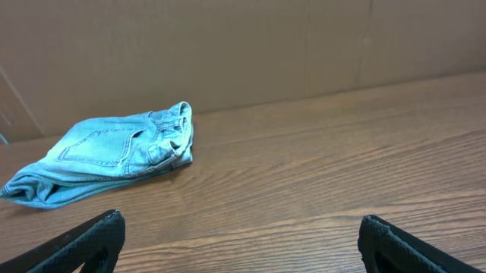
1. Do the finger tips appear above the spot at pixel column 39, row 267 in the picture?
Yes.
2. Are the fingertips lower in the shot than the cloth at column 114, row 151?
Yes.
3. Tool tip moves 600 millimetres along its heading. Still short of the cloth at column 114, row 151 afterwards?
No.
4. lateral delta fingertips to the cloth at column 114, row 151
Probably 9.1 inches left.
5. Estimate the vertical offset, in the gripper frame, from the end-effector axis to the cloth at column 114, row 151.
Move 5.6 inches down.
